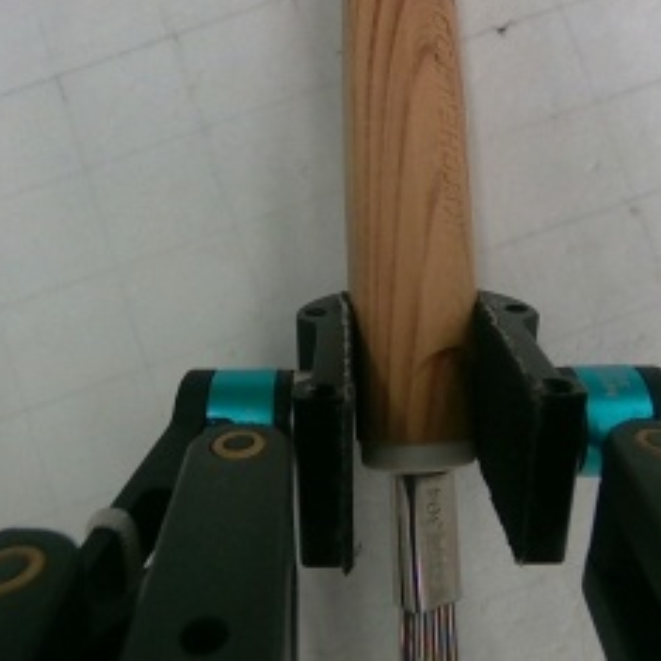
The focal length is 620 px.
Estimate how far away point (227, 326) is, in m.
0.113
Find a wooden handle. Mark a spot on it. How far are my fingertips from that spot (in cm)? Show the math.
Where the fingertips would meet: at (395, 357), depth: about 11.2 cm
Wooden handle: at (411, 275), depth: about 8.4 cm
Ahead = object depth - fingertip depth = 8.4 - 11.2 = -2.8 cm
Right of the fingertips: about 0.0 cm
Down from the fingertips: about -1.3 cm
Straight-line distance = sqrt(ahead^2 + right^2 + down^2) = sqrt((-2.8)^2 + 0.0^2 + (-1.3)^2) = 3.1 cm
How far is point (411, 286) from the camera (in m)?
0.084
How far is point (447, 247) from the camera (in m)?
0.085
